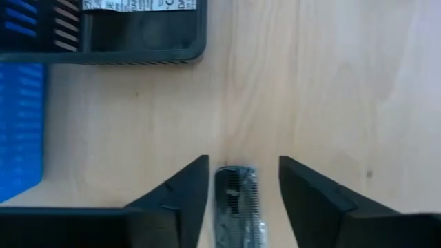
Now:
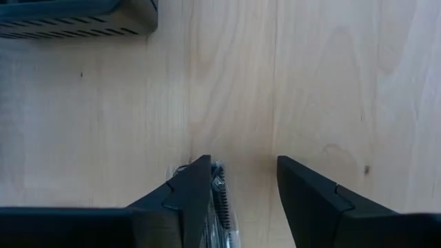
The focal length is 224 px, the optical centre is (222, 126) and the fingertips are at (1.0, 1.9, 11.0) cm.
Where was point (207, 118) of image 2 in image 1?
[240, 130]
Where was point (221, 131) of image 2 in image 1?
[251, 140]
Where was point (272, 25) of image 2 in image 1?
[292, 59]
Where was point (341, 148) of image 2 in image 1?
[347, 154]
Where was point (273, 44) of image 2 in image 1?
[293, 74]
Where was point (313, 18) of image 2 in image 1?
[325, 55]
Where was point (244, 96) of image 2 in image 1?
[269, 113]
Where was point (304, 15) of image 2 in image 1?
[318, 52]
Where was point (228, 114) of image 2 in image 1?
[257, 127]
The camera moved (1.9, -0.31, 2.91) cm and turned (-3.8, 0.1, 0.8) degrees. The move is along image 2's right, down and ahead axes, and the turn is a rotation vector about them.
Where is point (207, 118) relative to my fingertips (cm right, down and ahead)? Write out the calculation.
In image 1: (240, 130)
Lens distortion: small
Without the rotation = (240, 130) rotated by (3.8, -0.1, -0.8) degrees = (240, 115)
Shift in x = 240 - 207 = 33 px
Pixels from centre = 240 - 222 = 18 px
Depth = (focal length * move right - pixels from centre * move ahead) / shift = (224 * 1.9 - 18 * 2.91) / 33 = (425.6 - 52.38) / 33 = 373.22 / 33 = 11.3 cm
Right of the camera = (x - centre x) * depth / focal length = (207 - 222) * 11.3 / 224 = -0.8 cm
Down from the camera = (y - centre y) * depth / focal length = (118 - 126) * 11.3 / 224 = -0.4 cm
From the fingertips = (right, down, depth) - fingertips = (-0.8, -0.4, 11.3) - (1.0, 1.9, 11.0) = (-1.8, -2.3, 0.3) cm
Between the fingers? no
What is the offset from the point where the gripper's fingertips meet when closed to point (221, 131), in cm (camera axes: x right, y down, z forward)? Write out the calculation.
In image 1: (251, 140)
Lens distortion: small
Without the rotation = (251, 140) rotated by (3.8, -0.1, -0.8) degrees = (251, 125)
Shift in x = 251 - 221 = 30 px
Pixels from centre = 251 - 222 = 29 px
Depth = (focal length * move right - pixels from centre * move ahead) / shift = (224 * 1.9 - 29 * 2.91) / 30 = (425.6 - 84.39) / 30 = 341.21 / 30 = 11.4 cm
Right of the camera = (x - centre x) * depth / focal length = (221 - 222) * 11.4 / 224 = -0.1 cm
Down from the camera = (y - centre y) * depth / focal length = (131 - 126) * 11.4 / 224 = 0.3 cm
From the fingertips = (right, down, depth) - fingertips = (-0.1, 0.3, 11.4) - (1.0, 1.9, 11.0) = (-1.1, -1.6, 0.4) cm
Between the fingers? maybe
